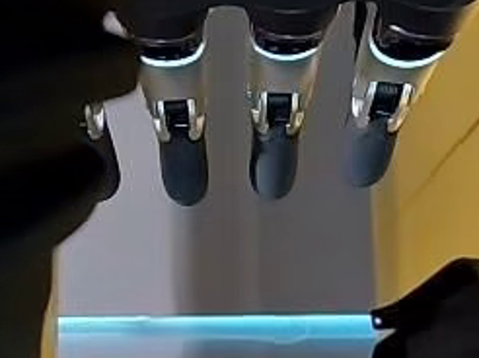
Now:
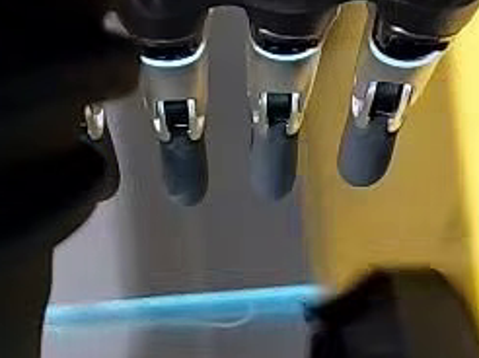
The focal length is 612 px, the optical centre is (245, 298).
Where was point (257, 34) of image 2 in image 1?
on the gripper
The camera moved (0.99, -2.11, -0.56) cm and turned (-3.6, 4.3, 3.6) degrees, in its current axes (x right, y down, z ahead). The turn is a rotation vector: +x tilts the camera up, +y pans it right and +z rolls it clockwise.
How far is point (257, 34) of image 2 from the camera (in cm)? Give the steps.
Same point in image 1: it moves with the camera, so can't triangulate
Estimated depth ≈ 13.6 cm
